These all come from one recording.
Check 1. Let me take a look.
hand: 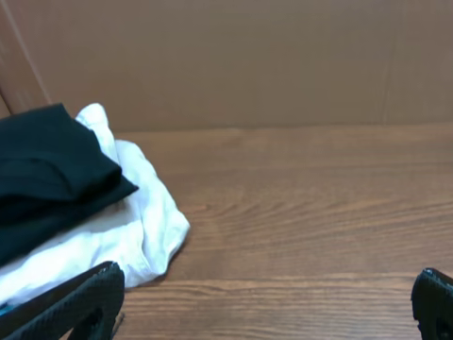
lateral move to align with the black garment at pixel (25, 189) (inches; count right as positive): -7.7
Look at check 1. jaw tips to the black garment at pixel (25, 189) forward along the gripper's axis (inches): 5.4
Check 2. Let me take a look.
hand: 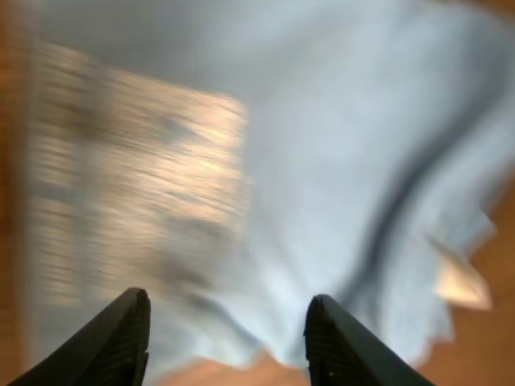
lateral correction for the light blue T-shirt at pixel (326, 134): right
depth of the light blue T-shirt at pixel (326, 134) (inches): 7.9
